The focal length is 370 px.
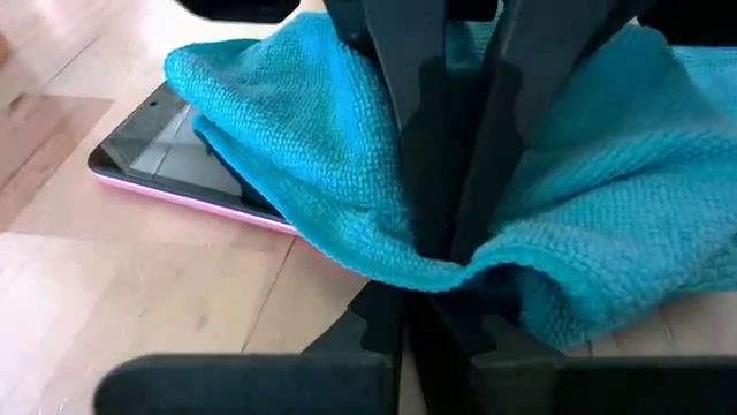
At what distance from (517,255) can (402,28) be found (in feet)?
0.171

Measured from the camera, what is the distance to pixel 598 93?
0.098m

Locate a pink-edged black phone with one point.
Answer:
(173, 150)

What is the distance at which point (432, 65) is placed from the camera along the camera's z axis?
0.259 feet

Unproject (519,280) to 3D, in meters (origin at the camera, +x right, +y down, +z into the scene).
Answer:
(0.031, 0.014, 0.077)

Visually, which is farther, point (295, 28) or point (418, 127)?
point (295, 28)

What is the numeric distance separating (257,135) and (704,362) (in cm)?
9.5

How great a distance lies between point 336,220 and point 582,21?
6.9 centimetres

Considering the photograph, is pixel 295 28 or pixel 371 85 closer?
pixel 371 85

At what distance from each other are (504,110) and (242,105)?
0.223 ft

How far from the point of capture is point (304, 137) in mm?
95

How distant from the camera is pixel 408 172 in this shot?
3.32 inches

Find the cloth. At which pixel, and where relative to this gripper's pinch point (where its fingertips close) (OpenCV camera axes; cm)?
(311, 150), offset (-2.5, -3.4, -1.7)

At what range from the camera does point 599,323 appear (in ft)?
0.233

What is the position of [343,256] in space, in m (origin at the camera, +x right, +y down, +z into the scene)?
(-0.007, 0.011, 0.088)

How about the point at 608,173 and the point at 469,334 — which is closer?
the point at 469,334

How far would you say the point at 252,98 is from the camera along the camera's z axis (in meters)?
0.103

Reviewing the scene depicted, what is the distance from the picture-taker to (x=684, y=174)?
8.4 cm

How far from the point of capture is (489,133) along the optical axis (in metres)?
0.081
